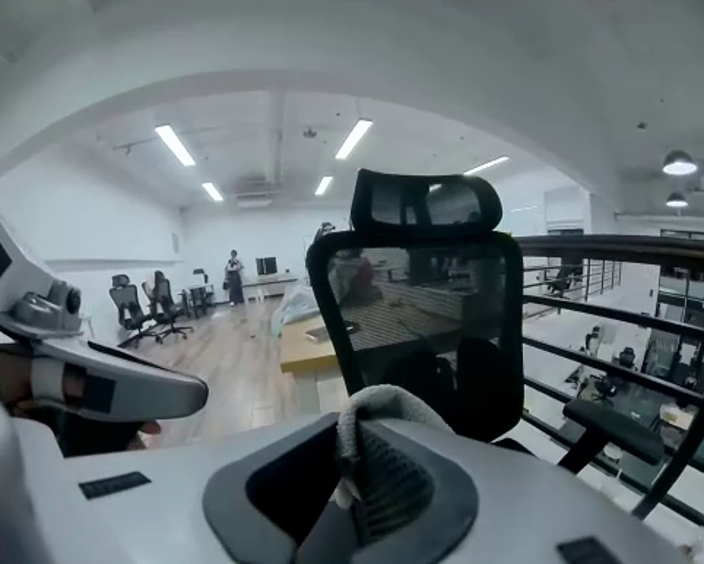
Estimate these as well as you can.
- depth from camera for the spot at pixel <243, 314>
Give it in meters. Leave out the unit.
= 4.30
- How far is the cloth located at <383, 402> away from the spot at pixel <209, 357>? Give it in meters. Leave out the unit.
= 2.88
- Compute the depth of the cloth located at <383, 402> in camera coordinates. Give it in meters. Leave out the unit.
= 0.10
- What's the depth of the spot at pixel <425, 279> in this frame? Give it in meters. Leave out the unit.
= 0.45
